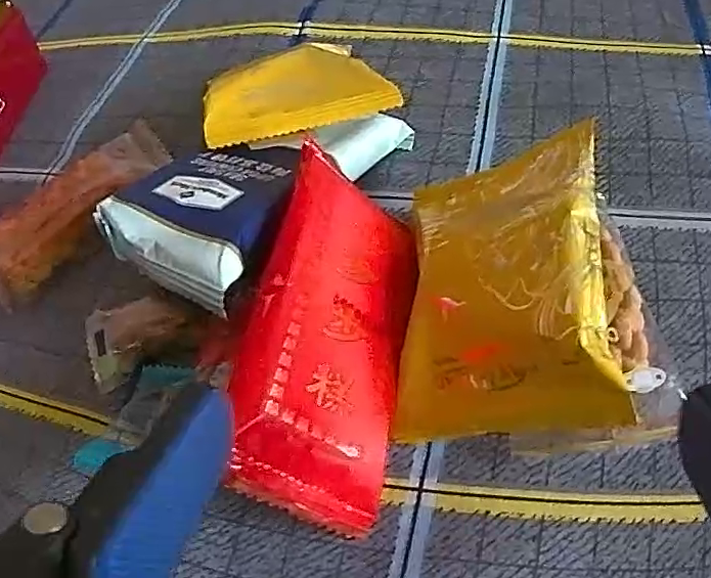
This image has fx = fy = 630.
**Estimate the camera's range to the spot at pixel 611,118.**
9.6 inches

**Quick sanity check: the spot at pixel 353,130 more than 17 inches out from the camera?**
no

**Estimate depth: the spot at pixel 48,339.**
9.1 inches

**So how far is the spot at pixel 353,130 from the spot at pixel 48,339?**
5.8 inches

